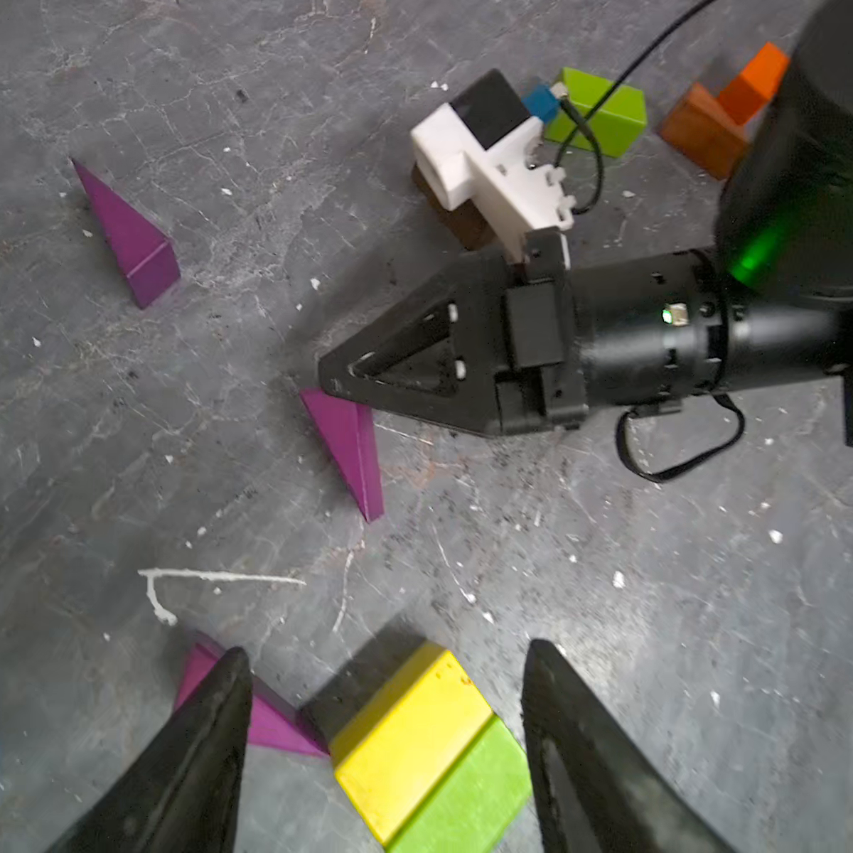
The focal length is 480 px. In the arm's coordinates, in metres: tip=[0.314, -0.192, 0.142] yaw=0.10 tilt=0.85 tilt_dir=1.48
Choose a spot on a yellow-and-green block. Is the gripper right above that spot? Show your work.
Yellow-and-green block: pixel (417, 737)
Spot straight below the gripper: (331, 635)
Offset right in the picture ≈ 0.032 m
Offset up in the picture ≈ -0.032 m
Picture right, in the arm's axes = (cos(yaw), sin(yaw)) = (cos(0.10), sin(0.10)) = (0.995, 0.100)
Picture up, in the arm's axes = (-sin(yaw), cos(yaw)) = (-0.100, 0.995)
Move = offset right × picture right + offset up × picture up = 0.032 × (0.995, 0.100) + (-0.032) × (-0.100, 0.995) = (0.035, -0.029) m
Target = tip + move = (0.314, -0.192) + (0.035, -0.029) = (0.349, -0.221) m
Length of the move = √(0.035² + (-0.029)²) = 0.045 m
Lined up (within 0.02 m)? 0.045 ≥ 0.02, so no
